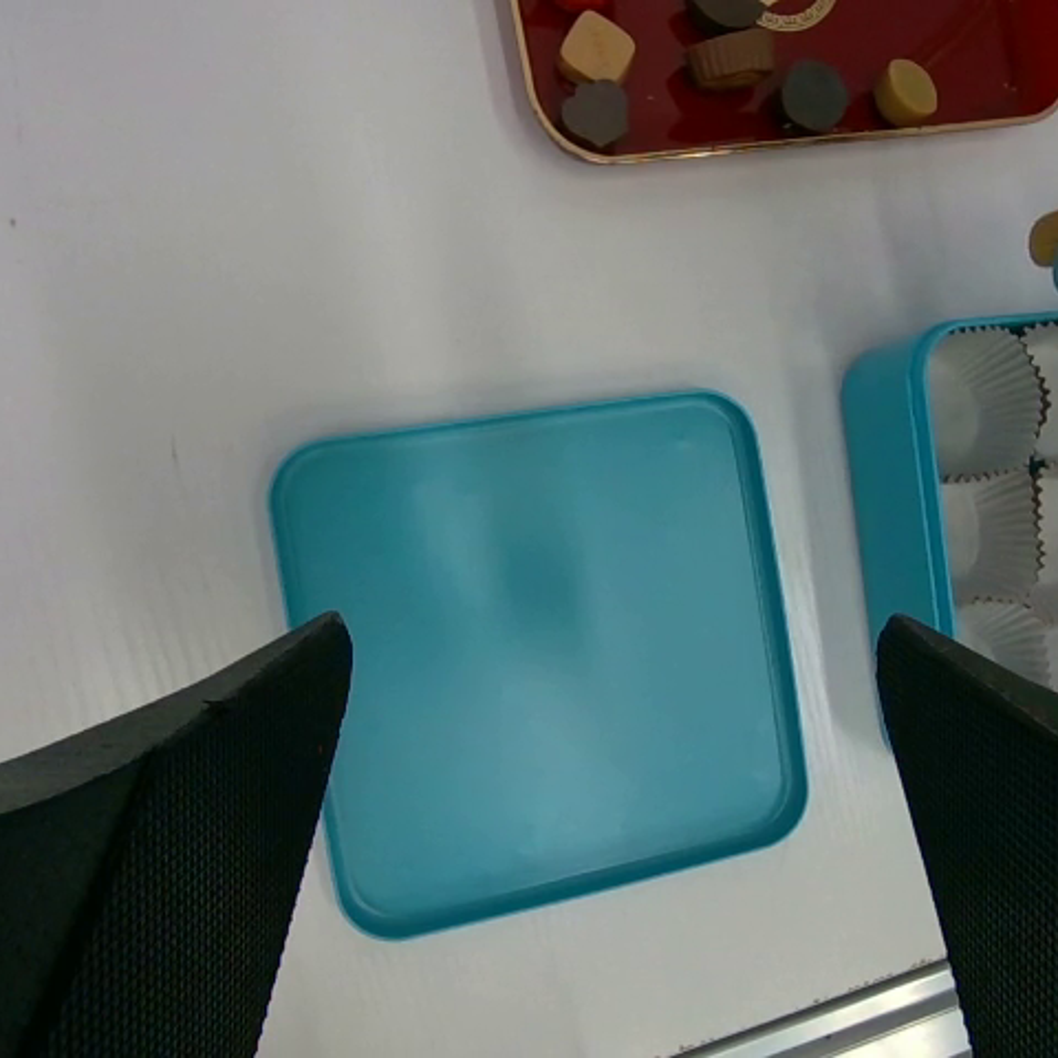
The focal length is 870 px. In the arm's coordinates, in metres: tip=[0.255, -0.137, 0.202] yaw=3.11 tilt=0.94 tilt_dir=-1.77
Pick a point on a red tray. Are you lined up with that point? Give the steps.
Red tray: pixel (995, 56)
Where the gripper would land if lowered vertically: (507, 601)
Error right in the image ≈ 0.212 m
Error up in the image ≈ 0.240 m
Image right, in the arm's axes = (cos(yaw), sin(yaw)) = (cos(3.11), sin(3.11)) = (-1.000, 0.032)
Image up, in the arm's axes = (-sin(yaw), cos(yaw)) = (-0.032, -1.000)
Move = error right · image right + error up · image up = 0.212 · (-1.000, 0.032) + 0.240 · (-0.032, -1.000) = (-0.220, -0.233) m
New position = tip + move = (0.255, -0.137) + (-0.220, -0.233) = (0.035, -0.370) m
Distance to move = √((-0.220)² + (-0.233)²) = 0.320 m
Lined up (within 0.02 m)? 0.320 ≥ 0.02, so no
